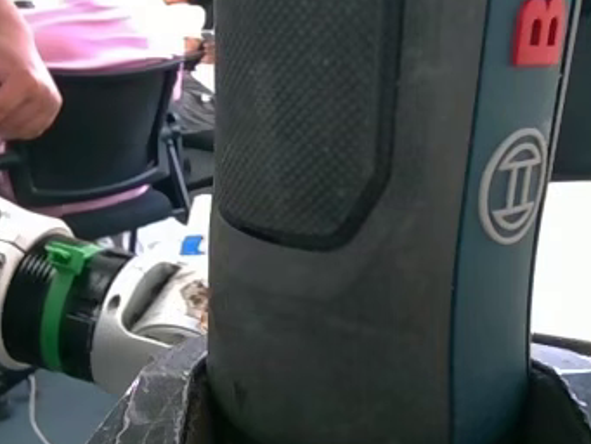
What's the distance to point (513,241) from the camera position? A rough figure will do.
That's 7 cm.
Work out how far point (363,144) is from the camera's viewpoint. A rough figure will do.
The depth is 6 cm.
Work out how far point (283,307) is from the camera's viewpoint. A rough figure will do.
I'd say 7 cm.
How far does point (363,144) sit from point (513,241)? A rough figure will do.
That's roughly 2 cm.
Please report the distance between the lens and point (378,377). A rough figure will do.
Somewhere near 7 cm.
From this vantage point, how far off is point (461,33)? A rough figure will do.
Depth: 6 cm.
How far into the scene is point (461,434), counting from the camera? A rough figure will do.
Point (461,434) sits about 7 cm away.
